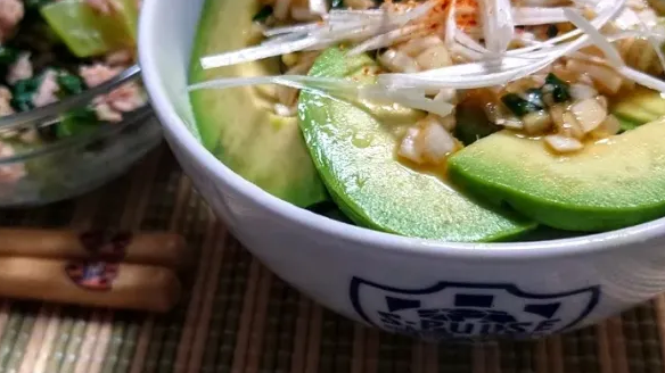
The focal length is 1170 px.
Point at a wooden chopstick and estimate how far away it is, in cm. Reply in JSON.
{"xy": [24, 276], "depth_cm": 30.2}
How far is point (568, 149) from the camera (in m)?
0.236
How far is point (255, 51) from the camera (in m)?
0.269
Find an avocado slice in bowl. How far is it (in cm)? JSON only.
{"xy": [645, 150], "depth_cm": 23.5}
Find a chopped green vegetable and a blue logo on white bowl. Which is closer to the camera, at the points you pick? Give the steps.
Chopped green vegetable: pixel (87, 27), depth: about 34.0 cm
Blue logo on white bowl: pixel (469, 308), depth: about 23.3 cm
Comparison: 23.3 < 34.0
Closer to the camera: blue logo on white bowl
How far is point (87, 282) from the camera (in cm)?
29.9
